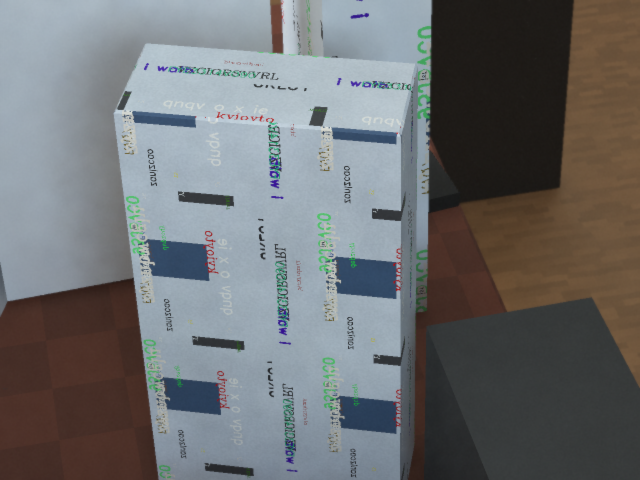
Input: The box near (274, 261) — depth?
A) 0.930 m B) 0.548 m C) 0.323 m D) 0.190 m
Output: B
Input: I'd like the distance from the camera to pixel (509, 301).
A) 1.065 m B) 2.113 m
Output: B
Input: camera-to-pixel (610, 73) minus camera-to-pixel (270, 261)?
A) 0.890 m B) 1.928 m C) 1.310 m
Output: B
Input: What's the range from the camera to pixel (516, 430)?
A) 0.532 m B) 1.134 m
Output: A
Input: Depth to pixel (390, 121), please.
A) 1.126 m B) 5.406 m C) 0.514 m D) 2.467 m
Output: C
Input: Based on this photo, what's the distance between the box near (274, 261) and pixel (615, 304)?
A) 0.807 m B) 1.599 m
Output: B
